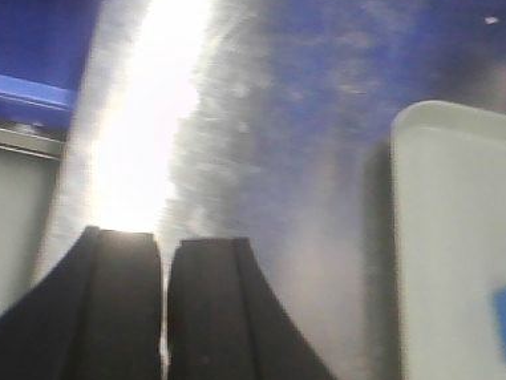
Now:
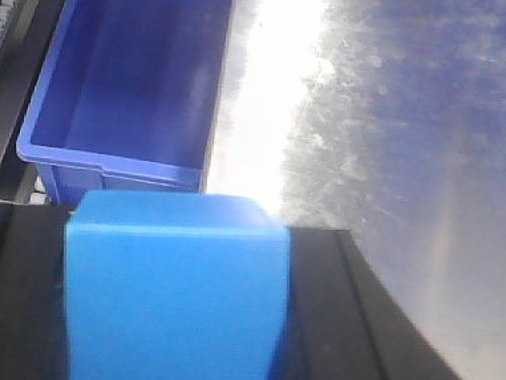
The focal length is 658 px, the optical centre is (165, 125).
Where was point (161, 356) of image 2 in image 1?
out of view
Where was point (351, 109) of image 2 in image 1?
[208, 150]
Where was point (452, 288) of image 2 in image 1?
hidden
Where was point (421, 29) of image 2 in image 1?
[293, 50]
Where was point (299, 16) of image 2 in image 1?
[170, 28]
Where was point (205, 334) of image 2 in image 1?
out of view
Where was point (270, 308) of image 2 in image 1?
out of view
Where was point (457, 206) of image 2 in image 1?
[292, 265]
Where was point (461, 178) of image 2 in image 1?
[301, 234]
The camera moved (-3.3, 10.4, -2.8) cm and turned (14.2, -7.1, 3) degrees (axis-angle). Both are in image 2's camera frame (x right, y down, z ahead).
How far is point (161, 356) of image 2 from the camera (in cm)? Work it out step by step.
In image 1: out of view, so can't triangulate
Depth by eye: about 9.8 cm
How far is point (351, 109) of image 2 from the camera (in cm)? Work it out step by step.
In image 1: (208, 150)
Lens distortion: small
Without the rotation = (208, 150) rotated by (-14.2, 7.1, -3) degrees = (301, 316)
Disparity in y = 316 - 109 = 207 px
Pixels from centre = 316 - 125 = 191 px
Depth = (focal length * move down - pixels from centre * move ahead) / disparity = (658 * 10.4 - 191 * (-2.8)) / 207 = (6843.2 - (-534.8)) / 207 = 7378 / 207 = 35.6 cm
